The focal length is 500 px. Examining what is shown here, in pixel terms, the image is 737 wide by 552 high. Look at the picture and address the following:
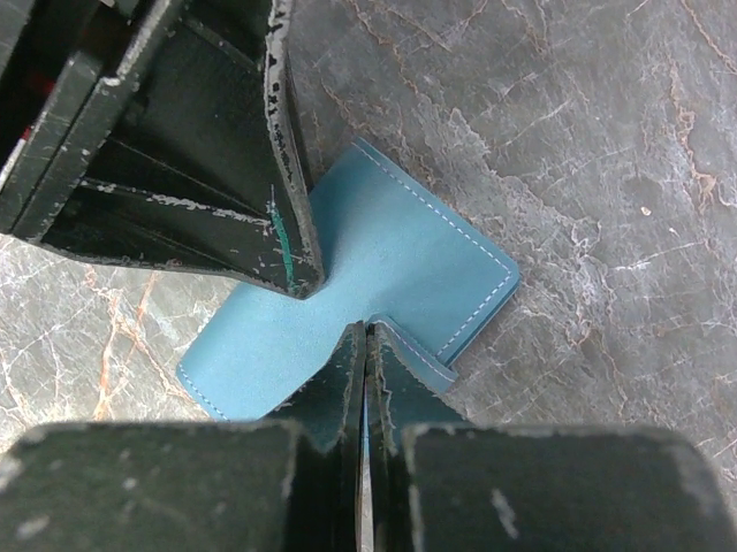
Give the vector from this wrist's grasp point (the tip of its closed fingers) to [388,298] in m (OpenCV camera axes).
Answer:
(0.007, -0.010, 0.010)

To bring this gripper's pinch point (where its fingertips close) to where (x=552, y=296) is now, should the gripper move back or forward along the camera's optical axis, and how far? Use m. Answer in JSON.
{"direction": "forward", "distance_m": 0.033}

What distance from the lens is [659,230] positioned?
17.7cm

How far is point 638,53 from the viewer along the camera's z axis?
0.563 ft

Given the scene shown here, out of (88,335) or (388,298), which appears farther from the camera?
(88,335)

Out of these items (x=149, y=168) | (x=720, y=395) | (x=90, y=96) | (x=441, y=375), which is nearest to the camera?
(x=90, y=96)

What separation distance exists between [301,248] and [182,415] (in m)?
0.10

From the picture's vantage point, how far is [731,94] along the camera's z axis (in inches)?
6.70

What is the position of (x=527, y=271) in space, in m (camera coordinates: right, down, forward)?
(0.059, -0.002, 0.182)

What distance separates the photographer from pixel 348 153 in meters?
0.16

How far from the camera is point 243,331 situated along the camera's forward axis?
168mm

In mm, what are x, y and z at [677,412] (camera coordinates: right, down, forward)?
(115, 51, 182)

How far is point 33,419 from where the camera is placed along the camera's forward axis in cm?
20.7

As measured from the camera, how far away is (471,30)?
0.577ft

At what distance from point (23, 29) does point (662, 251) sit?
0.625ft

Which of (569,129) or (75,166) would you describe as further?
(569,129)

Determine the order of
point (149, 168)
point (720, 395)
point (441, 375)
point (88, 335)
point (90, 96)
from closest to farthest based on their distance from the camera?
point (90, 96)
point (149, 168)
point (441, 375)
point (720, 395)
point (88, 335)

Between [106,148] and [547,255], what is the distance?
0.473ft

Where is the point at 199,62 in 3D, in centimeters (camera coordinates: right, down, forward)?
(-3.2, -4.1, 9.6)

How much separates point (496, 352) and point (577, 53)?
0.11 m

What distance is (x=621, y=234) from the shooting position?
0.18 metres

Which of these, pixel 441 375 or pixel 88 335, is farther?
pixel 88 335

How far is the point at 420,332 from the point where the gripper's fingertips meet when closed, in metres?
0.02

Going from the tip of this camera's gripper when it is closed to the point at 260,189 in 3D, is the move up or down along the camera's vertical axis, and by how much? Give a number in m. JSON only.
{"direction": "up", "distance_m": 0.039}

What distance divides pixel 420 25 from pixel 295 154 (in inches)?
3.72

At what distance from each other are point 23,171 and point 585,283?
17.0 cm

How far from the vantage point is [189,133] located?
108mm
